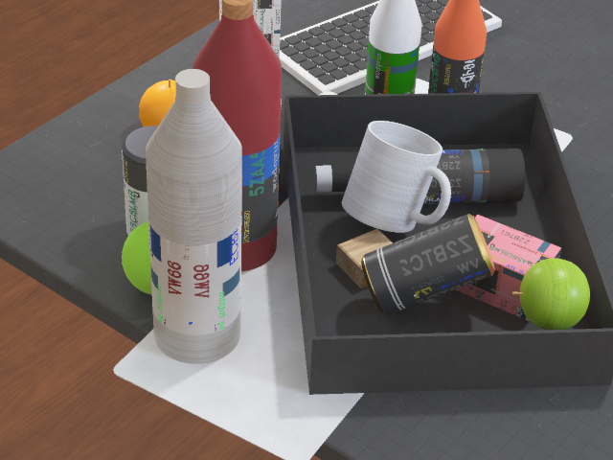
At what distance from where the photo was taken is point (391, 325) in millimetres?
1478

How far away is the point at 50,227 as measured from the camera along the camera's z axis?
158.4 centimetres

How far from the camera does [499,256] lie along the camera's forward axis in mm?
1477

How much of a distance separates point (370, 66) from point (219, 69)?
0.349 meters

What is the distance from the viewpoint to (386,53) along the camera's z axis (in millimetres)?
1664

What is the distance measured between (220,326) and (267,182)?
0.540 feet

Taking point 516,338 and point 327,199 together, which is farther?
point 327,199

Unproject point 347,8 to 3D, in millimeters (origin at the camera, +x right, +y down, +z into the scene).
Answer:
(55, -301, 1956)

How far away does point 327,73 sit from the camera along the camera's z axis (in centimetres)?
180.9

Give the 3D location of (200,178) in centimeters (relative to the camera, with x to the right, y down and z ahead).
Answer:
(-9.4, -4.6, 128.1)

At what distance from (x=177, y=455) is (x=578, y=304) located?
1.294 metres

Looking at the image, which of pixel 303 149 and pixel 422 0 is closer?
pixel 303 149

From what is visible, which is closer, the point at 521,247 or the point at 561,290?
the point at 561,290

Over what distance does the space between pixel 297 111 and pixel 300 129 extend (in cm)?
2.7

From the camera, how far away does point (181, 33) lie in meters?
3.594

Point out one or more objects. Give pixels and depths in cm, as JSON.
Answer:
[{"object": "mug", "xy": [395, 178], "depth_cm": 150.3}]

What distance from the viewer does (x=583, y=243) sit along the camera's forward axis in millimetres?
1500

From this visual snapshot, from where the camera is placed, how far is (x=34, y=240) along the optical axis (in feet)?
5.141
